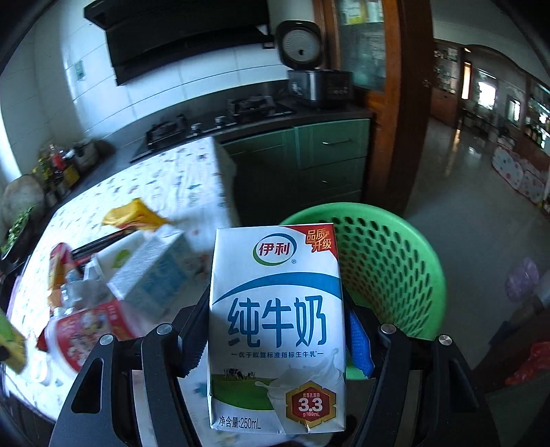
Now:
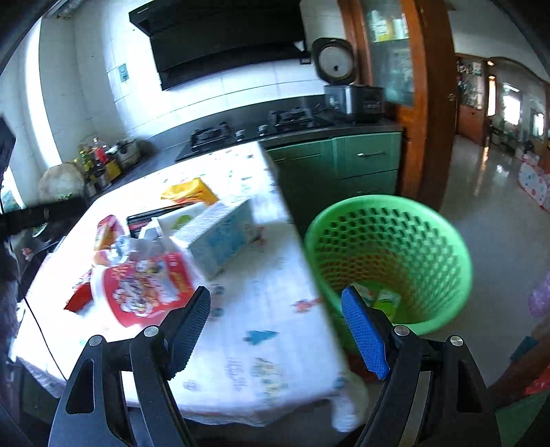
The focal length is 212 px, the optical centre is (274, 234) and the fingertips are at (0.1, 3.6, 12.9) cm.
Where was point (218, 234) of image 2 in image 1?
[154, 278]
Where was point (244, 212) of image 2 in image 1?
[181, 247]
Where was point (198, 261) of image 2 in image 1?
[138, 308]
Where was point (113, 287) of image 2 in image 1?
[65, 345]
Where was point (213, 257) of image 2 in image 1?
[154, 301]
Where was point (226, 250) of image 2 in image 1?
[166, 290]
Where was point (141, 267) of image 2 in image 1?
[85, 322]
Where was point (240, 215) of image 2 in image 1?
[176, 251]
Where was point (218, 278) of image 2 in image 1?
[165, 318]
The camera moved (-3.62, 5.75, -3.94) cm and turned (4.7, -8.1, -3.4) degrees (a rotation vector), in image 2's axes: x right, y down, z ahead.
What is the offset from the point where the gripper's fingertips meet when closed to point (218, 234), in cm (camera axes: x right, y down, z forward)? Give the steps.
Same point in image 1: (154, 278)
Lens distortion: too large to triangulate
Depth by eye ≈ 25.2 cm
Right of the camera = (x − centre x) × depth ÷ focal length = (218 − 274) × 25.2 ÷ 212 = -6.7 cm
Down from the camera = (y − centre y) × depth ÷ focal length = (234 − 234) × 25.2 ÷ 212 = 0.0 cm
Offset = (right, down, depth) − fingertips = (-6.7, 0.0, 25.2) − (0.1, 3.6, 12.9) = (-6.8, -3.6, 12.3) cm
If I closed now, would that point be between the fingertips? no
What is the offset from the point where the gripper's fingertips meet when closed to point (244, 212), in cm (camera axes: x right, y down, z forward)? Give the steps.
Same point in image 1: (181, 247)
Lens distortion: small
With the camera's turn undone = (181, 247) rotated by (-4.7, 8.1, 3.4) degrees = (213, 259)
Parallax in y = 259 − 212 = 47 px
Pixels from centre = 259 − 234 = 25 px
Depth = (focal length × move down − pixels from centre × move ahead) ÷ parallax = (212 × 5.75 − 25 × (-3.94)) ÷ 47 = (1219 − (-98.5)) ÷ 47 = 1317.5 ÷ 47 = 28.0 cm
Right of the camera = (x − centre x) × depth ÷ focal length = (244 − 274) × 28.0 ÷ 212 = -4.0 cm
Down from the camera = (y − centre y) × depth ÷ focal length = (212 − 234) × 28.0 ÷ 212 = -2.9 cm
Offset = (right, down, depth) − fingertips = (-4.0, -2.9, 28.0) − (0.1, 3.6, 12.9) = (-4.1, -6.5, 15.1) cm
If I closed now, would that point be between the fingertips? no
